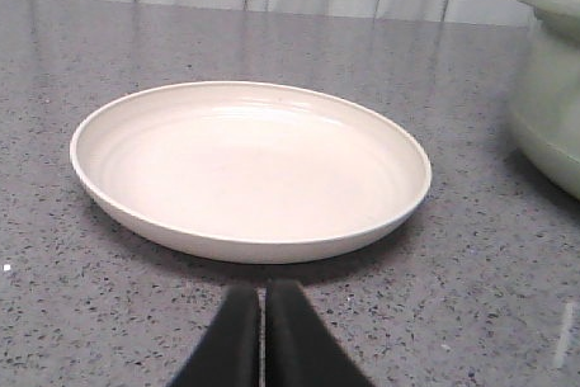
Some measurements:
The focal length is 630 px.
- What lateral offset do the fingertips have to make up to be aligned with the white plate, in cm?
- Left by 0.9 cm
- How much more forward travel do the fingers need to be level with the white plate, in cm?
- 23.8 cm
